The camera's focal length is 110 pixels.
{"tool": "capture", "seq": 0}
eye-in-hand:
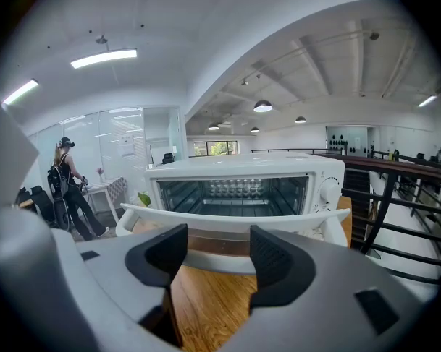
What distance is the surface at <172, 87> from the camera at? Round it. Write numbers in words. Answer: Two hundred thirty-four centimetres
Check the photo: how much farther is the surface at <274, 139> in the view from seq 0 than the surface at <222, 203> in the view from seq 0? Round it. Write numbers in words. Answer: Five hundred twenty-two centimetres
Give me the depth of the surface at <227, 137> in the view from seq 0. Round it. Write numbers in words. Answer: Five hundred ninety centimetres
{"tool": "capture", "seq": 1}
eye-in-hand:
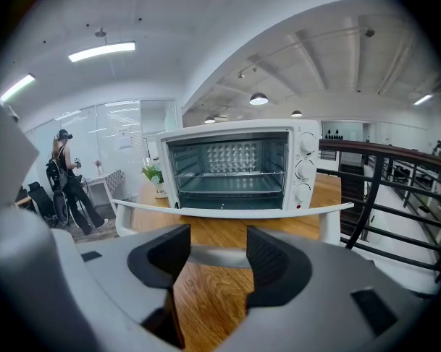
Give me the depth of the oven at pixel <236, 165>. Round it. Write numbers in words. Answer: Fifty centimetres
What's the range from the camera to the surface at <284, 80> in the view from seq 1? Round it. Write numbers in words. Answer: Two hundred ninety-five centimetres
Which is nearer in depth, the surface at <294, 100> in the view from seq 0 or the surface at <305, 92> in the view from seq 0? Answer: The surface at <305, 92> in the view from seq 0
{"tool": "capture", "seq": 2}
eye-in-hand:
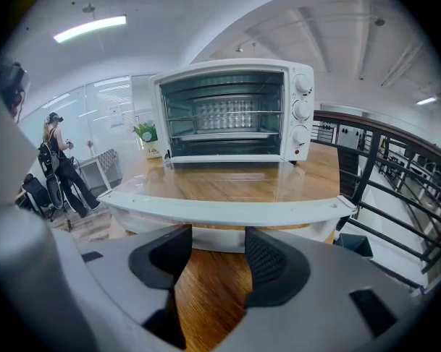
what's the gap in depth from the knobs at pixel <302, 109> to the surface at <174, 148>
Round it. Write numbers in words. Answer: Twelve centimetres
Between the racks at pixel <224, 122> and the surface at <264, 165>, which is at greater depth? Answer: The racks at pixel <224, 122>
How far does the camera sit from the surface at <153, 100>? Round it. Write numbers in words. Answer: Twenty-three centimetres
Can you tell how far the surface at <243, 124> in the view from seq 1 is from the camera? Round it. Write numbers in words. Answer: Twenty-two centimetres
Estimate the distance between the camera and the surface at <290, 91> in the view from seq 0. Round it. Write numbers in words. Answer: Three hundred twenty-four centimetres
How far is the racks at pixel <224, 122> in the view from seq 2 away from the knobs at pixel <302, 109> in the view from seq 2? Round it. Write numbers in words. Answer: Thirty-three centimetres
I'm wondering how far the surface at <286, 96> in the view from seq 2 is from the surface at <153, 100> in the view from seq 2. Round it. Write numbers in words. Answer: Thirty-four centimetres
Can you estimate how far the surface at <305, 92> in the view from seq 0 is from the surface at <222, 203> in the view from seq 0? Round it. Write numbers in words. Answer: Five hundred forty-nine centimetres
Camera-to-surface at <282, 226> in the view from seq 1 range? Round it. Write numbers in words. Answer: Twenty-seven centimetres
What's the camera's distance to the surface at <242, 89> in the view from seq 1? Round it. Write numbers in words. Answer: Three hundred seventy-seven centimetres
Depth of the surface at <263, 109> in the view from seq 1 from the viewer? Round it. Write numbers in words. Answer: Five hundred four centimetres
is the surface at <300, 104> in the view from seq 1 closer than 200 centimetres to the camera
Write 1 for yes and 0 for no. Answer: 0
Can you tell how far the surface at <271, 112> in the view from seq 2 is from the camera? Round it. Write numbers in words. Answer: Twenty-three centimetres
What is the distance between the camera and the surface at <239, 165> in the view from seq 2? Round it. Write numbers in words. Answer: Thirty centimetres
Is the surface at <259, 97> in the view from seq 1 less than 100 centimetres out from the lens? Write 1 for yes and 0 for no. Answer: 0
